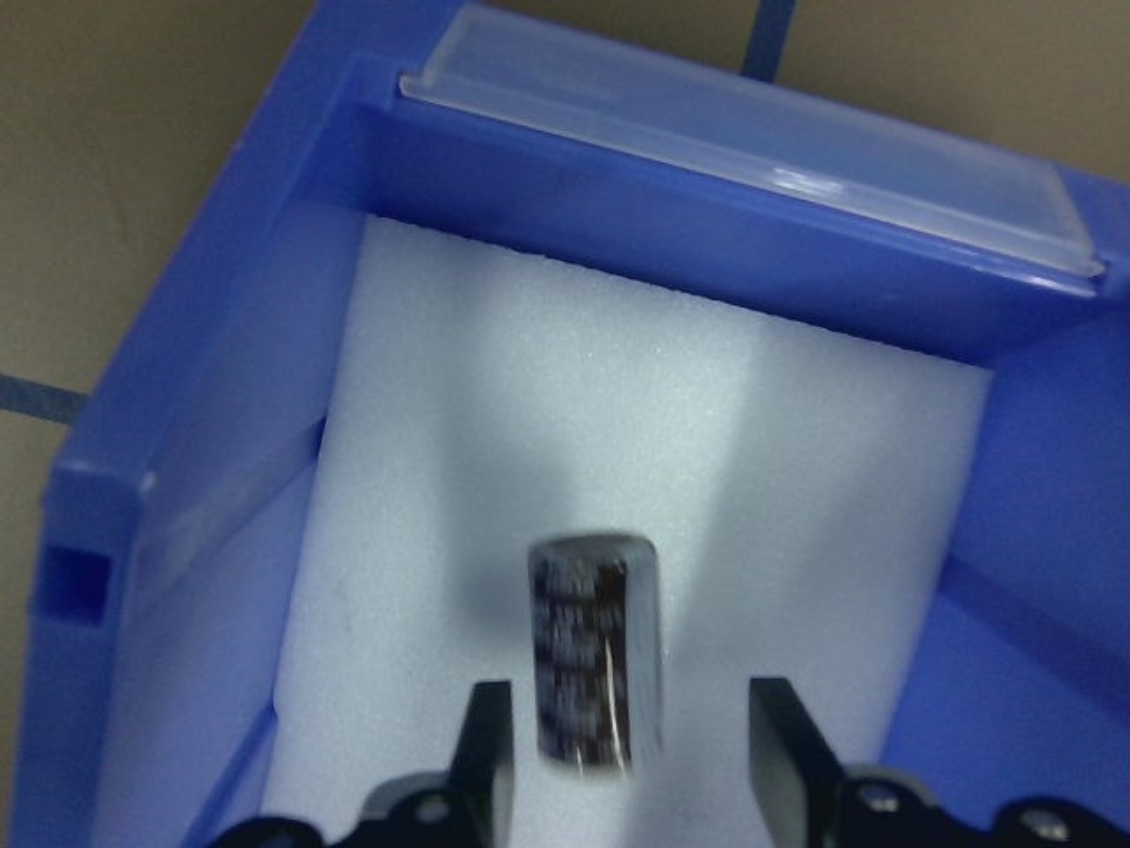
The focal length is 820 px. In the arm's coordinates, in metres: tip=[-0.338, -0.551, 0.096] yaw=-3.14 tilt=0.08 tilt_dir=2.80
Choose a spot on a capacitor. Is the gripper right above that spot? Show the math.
Capacitor: at (594, 583)
Spot straight below the gripper: (614, 672)
Gap right in the image ≈ -0.004 m
Gap up in the image ≈ 0.020 m
Image right, in the arm's axes = (cos(yaw), sin(yaw)) = (cos(-3.14), sin(-3.14)) = (-1.000, -0.002)
Image up, in the arm's axes = (-sin(yaw), cos(yaw)) = (0.002, -1.000)
Move = gap right × image right + gap up × image up = -0.004 × (-1.000, -0.002) + 0.020 × (0.002, -1.000) = (0.004, -0.020) m
Target = tip + move = (-0.338, -0.551) + (0.004, -0.020) = (-0.334, -0.571) m
Distance to move = √(0.004² + (-0.020)²) = 0.02040 m
Lined up (within 0.02 m)? 0.02040 ≥ 0.02, so no
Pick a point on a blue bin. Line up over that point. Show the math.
Blue bin: at (896, 234)
Spot straight below the gripper: (614, 672)
Gap right in the image ≈ 0.062 m
Gap up in the image ≈ 0.097 m
Image right, in the arm's axes = (cos(yaw), sin(yaw)) = (cos(-3.14), sin(-3.14)) = (-1.000, -0.002)
Image up, in the arm's axes = (-sin(yaw), cos(yaw)) = (0.002, -1.000)
Move = gap right × image right + gap up × image up = 0.062 × (-1.000, -0.002) + 0.097 × (0.002, -1.000) = (-0.062, -0.097) m
Target = tip + move = (-0.338, -0.551) + (-0.062, -0.097) = (-0.400, -0.648) m
Distance to move = √((-0.062)² + (-0.097)²) = 0.115 m
Already lined up (within 0.02 m)? 0.115 ≥ 0.02, so no
